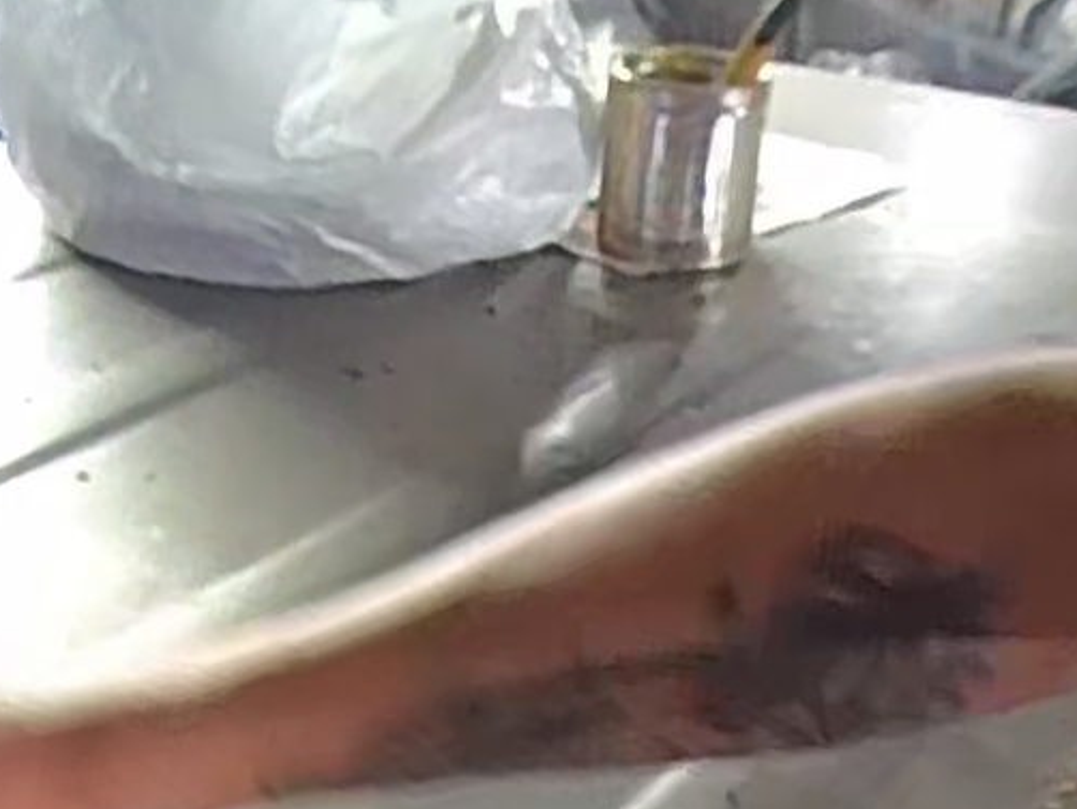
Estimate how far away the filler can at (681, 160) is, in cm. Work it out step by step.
Edge pixels: (681, 44), (681, 276)
Real size ≈ 14.0 cm
Size in the image = 276 − 44 = 232 px
Focal length ≈ 1640 px
Distance from the camera = focal length × real size ÷ size in the image = 1640 × 14.0 ÷ 232 = 99.0 cm
